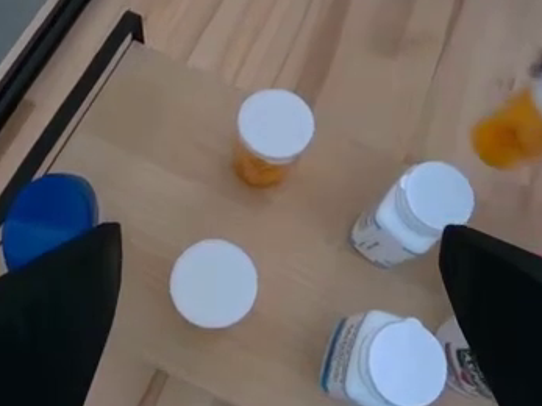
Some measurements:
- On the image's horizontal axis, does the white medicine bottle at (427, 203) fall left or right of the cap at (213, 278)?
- Right.
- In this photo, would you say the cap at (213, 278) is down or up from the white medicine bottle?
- Down.
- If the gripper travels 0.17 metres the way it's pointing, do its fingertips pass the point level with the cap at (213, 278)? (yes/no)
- Yes.
